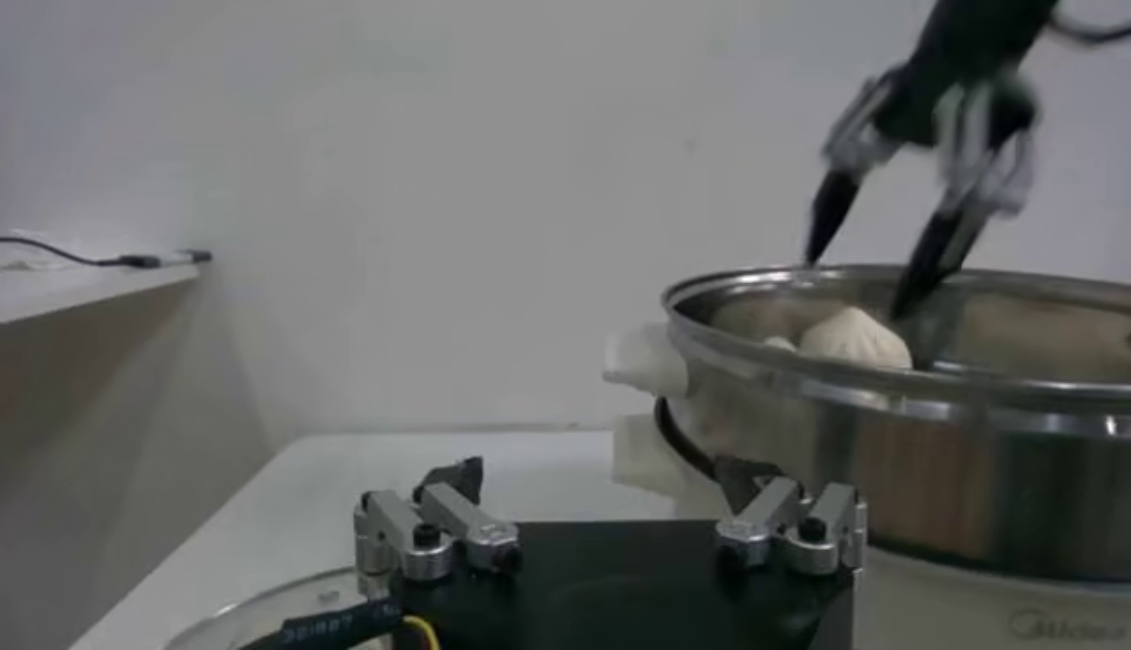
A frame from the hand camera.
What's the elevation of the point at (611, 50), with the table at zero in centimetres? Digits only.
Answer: 41.9
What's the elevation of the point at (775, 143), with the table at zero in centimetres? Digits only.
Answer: 32.4
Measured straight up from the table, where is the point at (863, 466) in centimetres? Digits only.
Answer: 18.2
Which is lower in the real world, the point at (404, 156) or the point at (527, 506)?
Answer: point at (527, 506)
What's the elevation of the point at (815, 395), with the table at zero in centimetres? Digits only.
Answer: 20.7
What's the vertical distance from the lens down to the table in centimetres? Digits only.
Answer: 29.2
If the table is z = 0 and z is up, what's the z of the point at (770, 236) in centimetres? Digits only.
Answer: 22.5
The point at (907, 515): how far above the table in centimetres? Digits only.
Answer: 16.6
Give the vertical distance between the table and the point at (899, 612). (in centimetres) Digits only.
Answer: 12.1
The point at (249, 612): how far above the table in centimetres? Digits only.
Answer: 0.0
